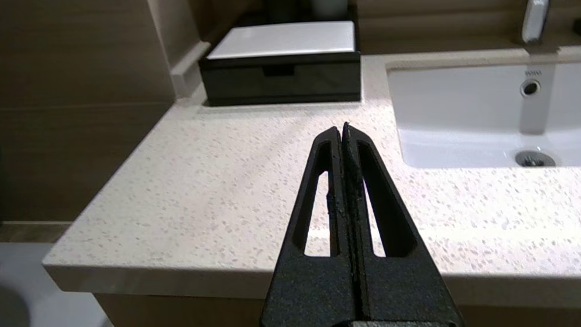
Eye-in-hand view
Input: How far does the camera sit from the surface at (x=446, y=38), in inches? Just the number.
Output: 26.2
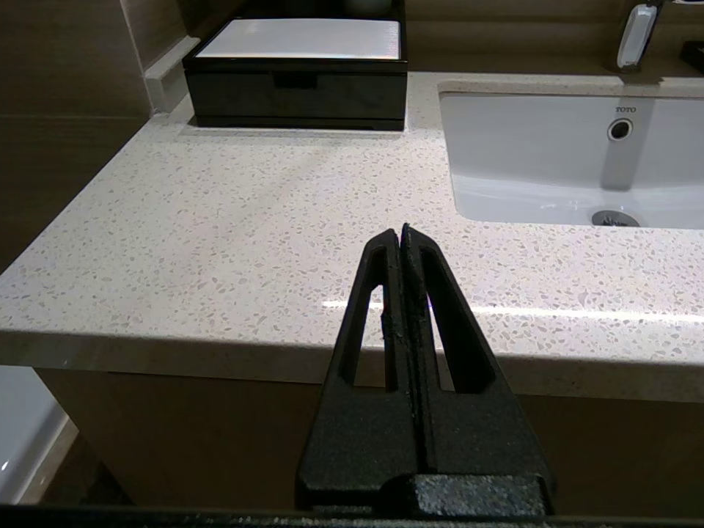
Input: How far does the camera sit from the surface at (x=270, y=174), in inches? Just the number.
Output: 16.8
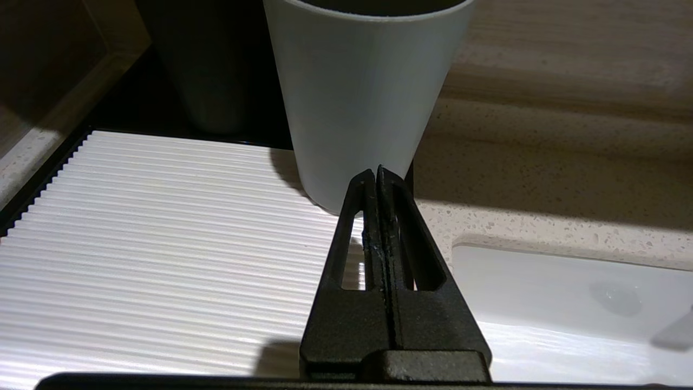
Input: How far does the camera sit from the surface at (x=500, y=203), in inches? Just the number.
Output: 11.3
